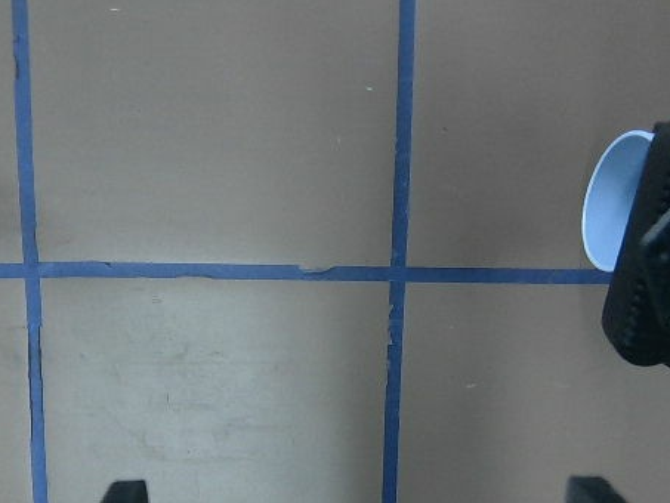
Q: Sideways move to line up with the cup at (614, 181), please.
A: 16.9 cm to the right.
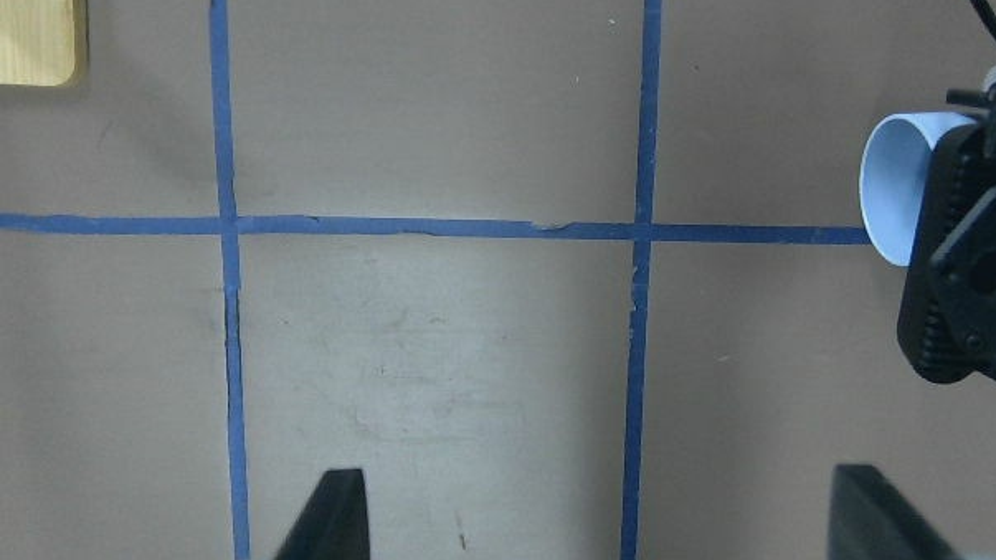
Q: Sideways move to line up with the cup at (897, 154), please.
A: 17.4 cm to the right.
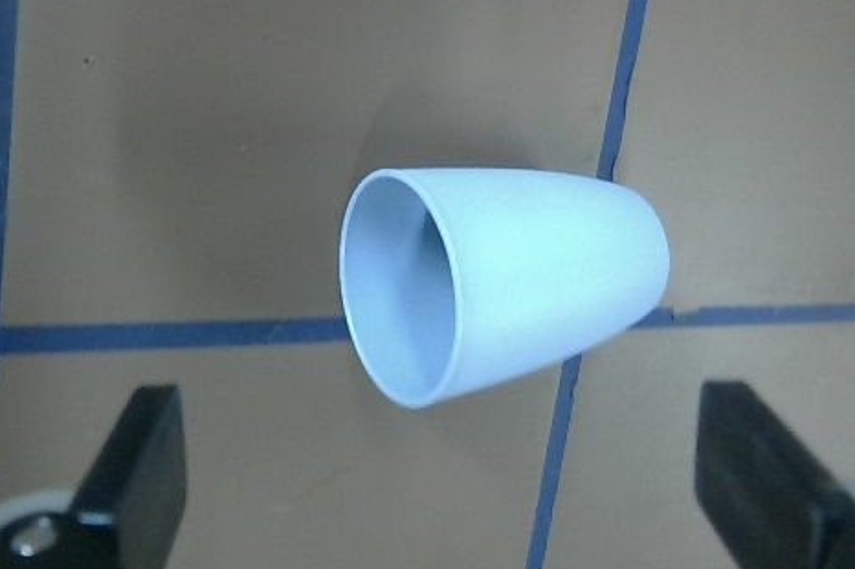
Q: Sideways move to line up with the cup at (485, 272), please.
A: 1.9 cm to the right.
